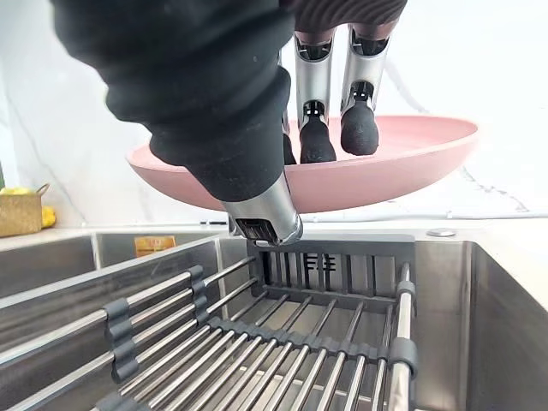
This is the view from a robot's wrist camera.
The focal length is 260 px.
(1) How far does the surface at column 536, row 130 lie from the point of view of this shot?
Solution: ~35.9 cm
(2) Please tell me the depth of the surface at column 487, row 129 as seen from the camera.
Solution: ~38.4 cm
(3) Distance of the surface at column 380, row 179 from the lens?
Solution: ~9.2 cm
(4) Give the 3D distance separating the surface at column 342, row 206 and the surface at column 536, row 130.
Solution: ~45.6 cm
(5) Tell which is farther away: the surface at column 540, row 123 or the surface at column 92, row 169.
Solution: the surface at column 92, row 169
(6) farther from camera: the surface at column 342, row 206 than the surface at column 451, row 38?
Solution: no
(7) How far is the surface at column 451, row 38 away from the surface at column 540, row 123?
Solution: ~17.7 cm
